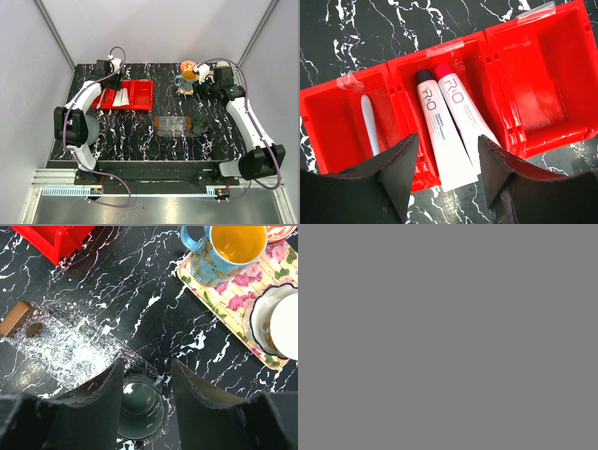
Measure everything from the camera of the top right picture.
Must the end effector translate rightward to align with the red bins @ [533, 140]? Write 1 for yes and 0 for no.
1
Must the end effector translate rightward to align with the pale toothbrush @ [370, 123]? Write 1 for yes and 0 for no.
0
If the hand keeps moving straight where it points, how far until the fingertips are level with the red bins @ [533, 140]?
Roughly 5.7 centimetres
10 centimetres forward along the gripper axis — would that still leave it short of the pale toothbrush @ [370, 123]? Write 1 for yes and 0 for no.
0
